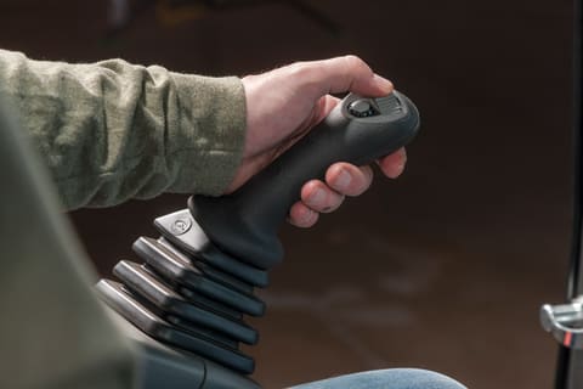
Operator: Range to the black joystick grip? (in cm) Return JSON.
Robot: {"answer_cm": 103.5}
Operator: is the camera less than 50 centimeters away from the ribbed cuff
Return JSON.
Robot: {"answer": false}
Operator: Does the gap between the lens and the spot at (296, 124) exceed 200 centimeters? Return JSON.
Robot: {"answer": false}
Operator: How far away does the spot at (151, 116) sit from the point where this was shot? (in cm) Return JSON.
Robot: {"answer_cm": 103.1}
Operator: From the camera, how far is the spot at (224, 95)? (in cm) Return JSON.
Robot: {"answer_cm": 106.3}
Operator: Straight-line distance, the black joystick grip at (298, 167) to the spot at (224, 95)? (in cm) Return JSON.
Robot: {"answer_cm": 7.7}
